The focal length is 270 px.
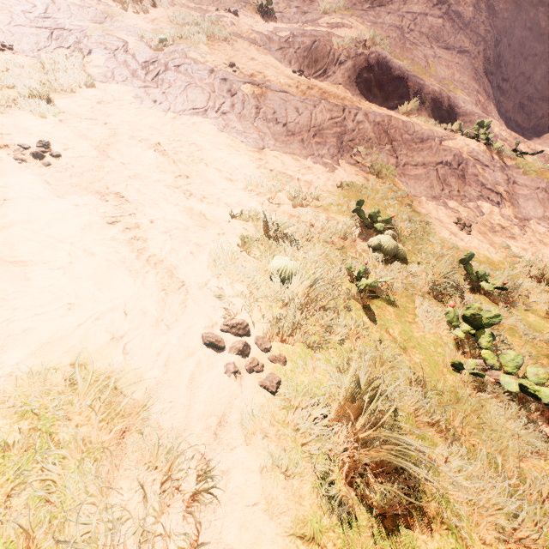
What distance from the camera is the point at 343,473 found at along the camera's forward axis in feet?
4.60

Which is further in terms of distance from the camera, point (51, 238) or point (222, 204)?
point (222, 204)

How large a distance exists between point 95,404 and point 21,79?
6.61 meters

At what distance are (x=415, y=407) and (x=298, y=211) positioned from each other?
117 inches

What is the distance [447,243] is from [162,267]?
472 centimetres

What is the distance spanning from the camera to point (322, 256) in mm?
3215

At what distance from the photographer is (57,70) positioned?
5.77m

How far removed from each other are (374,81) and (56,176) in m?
8.64

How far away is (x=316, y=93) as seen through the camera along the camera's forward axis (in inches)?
263

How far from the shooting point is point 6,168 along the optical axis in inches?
115

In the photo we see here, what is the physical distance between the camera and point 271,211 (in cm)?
333

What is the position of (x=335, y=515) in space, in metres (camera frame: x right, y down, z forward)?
(0.29, 1.13, 1.29)

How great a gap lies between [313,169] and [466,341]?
4240 mm

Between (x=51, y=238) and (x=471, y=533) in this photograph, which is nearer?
(x=471, y=533)

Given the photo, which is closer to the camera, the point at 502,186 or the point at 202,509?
the point at 202,509

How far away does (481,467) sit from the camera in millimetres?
1603

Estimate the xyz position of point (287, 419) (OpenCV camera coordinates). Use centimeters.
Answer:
(8, 83, 157)

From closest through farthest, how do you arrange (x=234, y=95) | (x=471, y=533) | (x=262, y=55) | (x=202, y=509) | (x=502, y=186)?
(x=202, y=509) → (x=471, y=533) → (x=234, y=95) → (x=502, y=186) → (x=262, y=55)

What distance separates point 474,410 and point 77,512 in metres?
2.41

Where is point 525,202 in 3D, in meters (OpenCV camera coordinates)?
(6.15, -1.78, 6.73)

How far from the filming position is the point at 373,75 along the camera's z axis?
8000 millimetres

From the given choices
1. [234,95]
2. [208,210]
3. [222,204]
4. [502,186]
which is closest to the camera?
[208,210]

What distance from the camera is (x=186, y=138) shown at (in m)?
5.14
